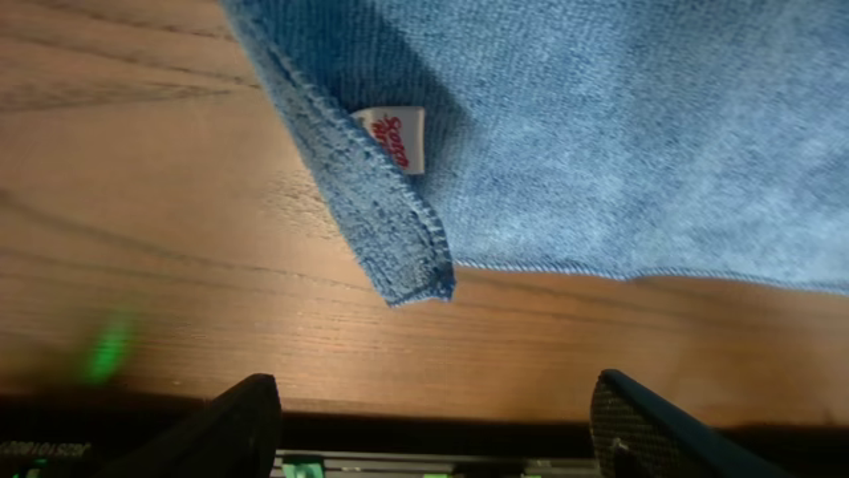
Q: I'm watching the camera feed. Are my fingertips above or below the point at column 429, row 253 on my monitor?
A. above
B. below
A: B
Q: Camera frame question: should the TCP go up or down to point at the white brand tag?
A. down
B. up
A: B
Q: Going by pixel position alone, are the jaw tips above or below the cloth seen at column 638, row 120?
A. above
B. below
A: B
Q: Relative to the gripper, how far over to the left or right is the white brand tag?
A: left: 0.3 inches
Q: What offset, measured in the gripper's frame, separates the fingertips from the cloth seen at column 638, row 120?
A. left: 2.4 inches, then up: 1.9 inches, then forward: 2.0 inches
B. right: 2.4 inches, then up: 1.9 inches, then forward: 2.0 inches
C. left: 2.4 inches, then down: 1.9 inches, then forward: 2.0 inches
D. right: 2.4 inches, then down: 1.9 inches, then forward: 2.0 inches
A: B
